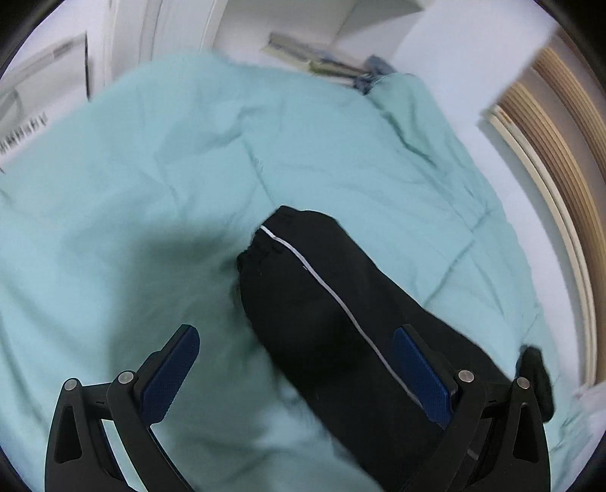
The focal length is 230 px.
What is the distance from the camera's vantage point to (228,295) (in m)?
0.15

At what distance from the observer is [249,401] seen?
12.3cm

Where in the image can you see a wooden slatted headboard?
(561, 182)

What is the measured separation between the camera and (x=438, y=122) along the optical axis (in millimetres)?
400

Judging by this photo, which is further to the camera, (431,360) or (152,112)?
(152,112)

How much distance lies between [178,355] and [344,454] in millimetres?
142

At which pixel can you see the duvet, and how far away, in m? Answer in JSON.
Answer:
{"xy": [152, 170], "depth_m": 0.149}

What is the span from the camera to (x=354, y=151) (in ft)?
0.91

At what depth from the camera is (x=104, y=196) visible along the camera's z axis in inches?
4.89

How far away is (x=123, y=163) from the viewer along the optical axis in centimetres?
13.9

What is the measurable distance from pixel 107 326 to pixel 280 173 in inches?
7.41

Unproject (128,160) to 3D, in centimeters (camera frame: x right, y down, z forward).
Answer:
(-13.6, -8.0, 14.1)

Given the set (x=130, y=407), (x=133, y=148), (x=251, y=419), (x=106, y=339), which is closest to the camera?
(x=130, y=407)

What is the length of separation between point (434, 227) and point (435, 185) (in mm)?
137

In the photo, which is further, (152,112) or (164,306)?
(152,112)

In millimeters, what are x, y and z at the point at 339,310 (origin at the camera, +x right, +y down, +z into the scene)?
(27, 33, 143)

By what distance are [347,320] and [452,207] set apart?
366 millimetres

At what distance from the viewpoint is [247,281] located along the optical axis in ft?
0.51

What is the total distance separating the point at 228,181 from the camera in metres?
0.18
